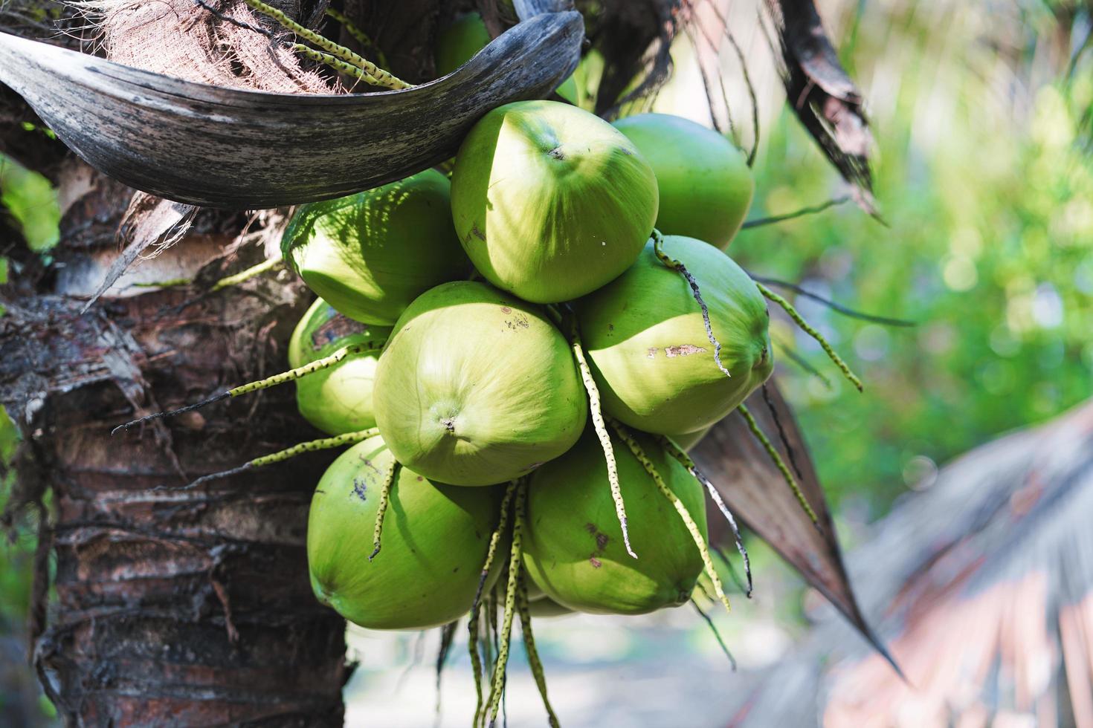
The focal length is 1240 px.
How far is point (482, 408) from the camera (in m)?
0.96
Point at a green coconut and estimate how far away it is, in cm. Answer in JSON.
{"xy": [478, 388], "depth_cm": 95.9}
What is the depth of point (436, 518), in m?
1.05
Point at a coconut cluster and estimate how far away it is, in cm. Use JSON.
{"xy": [528, 368], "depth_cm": 96.7}
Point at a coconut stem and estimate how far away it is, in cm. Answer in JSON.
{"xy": [262, 382], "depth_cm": 101.8}
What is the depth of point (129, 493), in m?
1.25
